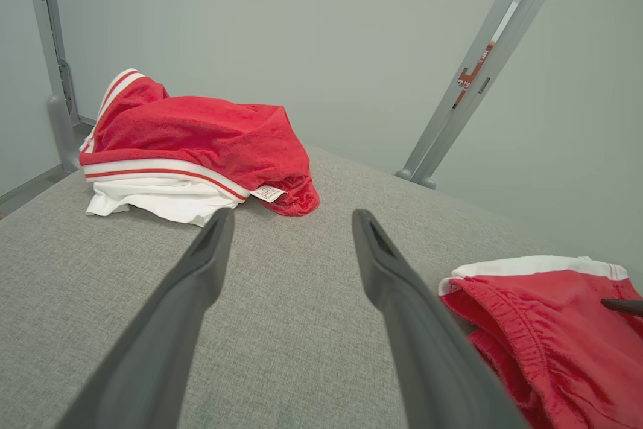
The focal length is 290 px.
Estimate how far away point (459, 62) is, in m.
0.607
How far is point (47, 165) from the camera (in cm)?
66.3
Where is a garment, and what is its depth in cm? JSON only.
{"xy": [183, 153], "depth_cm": 28.0}
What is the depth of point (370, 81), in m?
0.671
